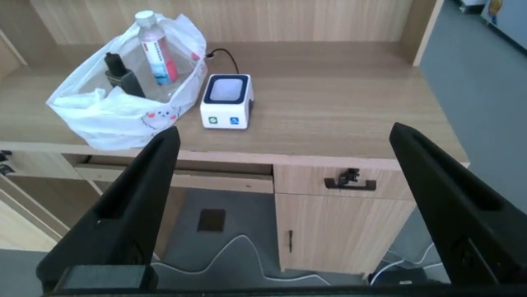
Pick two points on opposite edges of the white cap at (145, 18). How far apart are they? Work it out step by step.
True span ≈ 4.0 cm
Edge pixels: (136, 21), (155, 15)
Span in pixels = sqrt((155 - 136)^2 + (21 - 15)^2) = 20 px
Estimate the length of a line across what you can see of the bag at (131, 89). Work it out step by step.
True span ≈ 34.4 cm
Edge pixels: (79, 136), (198, 31)
Span in pixels = sqrt((198 - 79)^2 + (136 - 31)^2) = 159 px
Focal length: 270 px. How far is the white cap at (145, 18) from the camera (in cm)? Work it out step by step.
Distance = focal length * true span / span in pixels = 270 * 4.0 / 20 = 54.0 cm
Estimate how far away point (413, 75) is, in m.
0.668
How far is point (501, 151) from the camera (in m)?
1.425
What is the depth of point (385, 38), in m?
0.791
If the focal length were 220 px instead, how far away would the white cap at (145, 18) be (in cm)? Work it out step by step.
Distance = focal length * true span / span in pixels = 220 * 4.0 / 20 = 44.0 cm
